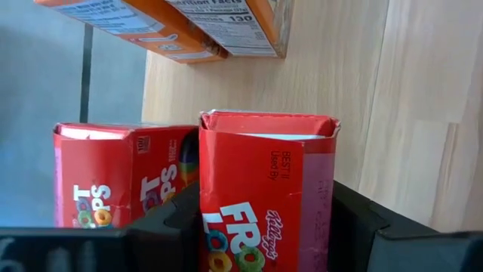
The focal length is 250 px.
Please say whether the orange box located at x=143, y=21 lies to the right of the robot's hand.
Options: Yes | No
No
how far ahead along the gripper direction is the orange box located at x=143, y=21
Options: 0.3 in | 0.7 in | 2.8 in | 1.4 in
1.4 in
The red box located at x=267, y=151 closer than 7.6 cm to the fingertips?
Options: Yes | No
Yes
